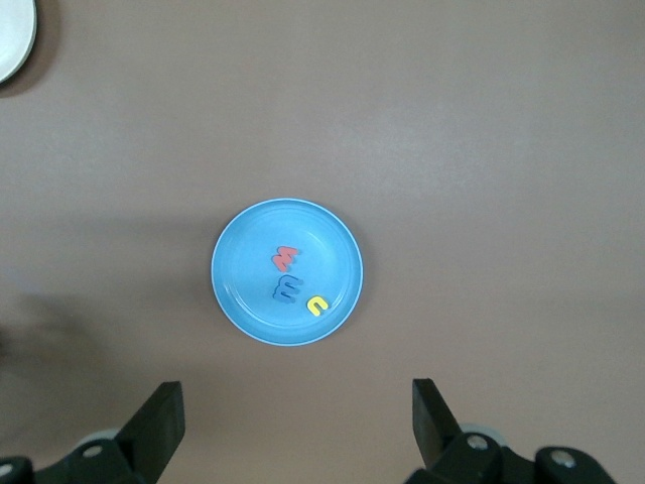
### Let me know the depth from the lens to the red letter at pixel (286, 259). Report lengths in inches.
Roughly 20.6in.

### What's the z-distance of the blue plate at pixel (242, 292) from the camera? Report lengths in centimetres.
The camera is 53.0cm from the blue plate at pixel (242, 292).

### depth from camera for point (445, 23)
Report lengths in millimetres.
Point (445, 23) sits about 488mm away.

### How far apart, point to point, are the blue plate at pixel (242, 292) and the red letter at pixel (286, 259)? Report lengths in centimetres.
Around 7.6cm.

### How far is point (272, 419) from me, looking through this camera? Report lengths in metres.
Around 0.567m.

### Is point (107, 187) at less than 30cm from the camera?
No

